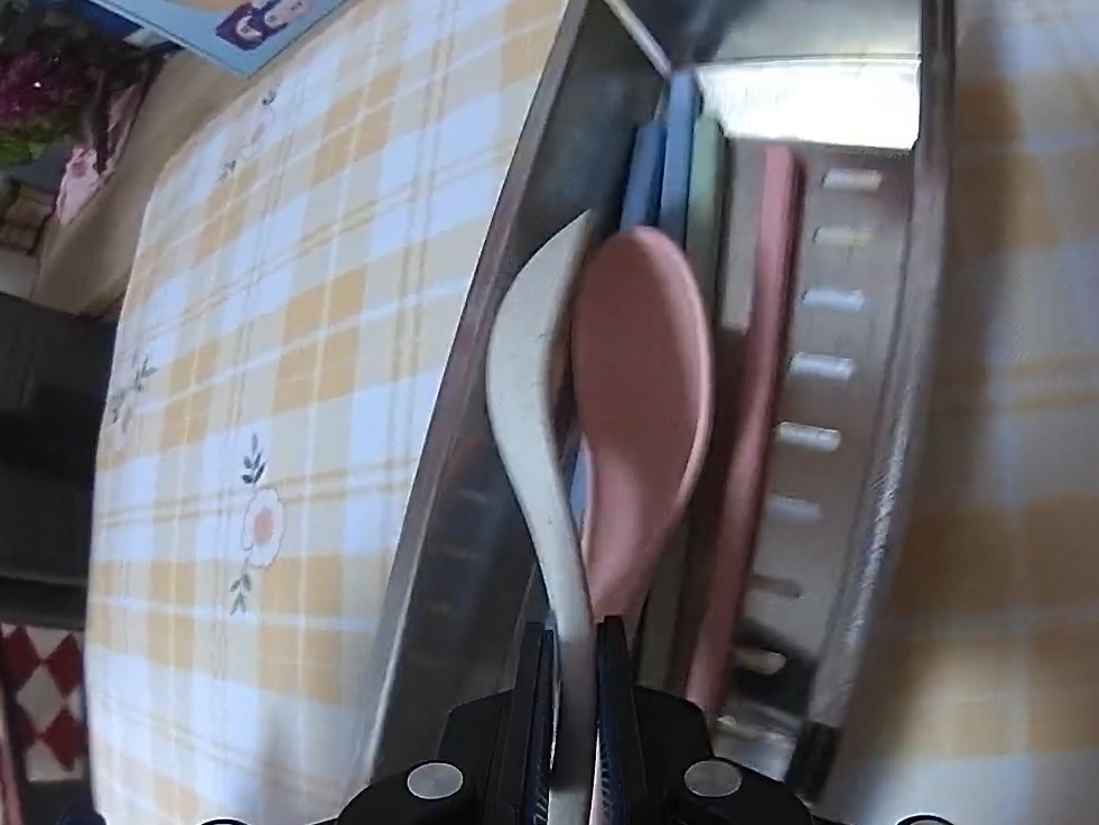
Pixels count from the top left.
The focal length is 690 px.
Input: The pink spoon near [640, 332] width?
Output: 2.7 cm
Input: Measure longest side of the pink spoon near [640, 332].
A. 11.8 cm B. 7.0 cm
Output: B. 7.0 cm
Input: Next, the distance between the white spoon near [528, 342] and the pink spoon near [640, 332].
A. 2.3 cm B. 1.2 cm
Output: A. 2.3 cm
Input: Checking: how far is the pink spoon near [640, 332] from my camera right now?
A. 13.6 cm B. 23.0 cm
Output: A. 13.6 cm
